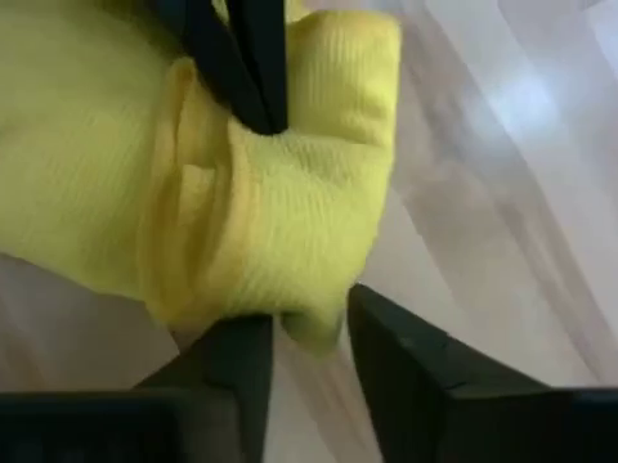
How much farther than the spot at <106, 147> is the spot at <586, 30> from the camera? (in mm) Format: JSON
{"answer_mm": 91}
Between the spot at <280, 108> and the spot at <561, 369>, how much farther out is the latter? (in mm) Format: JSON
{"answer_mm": 51}
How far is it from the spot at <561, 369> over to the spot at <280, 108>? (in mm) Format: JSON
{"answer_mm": 138}
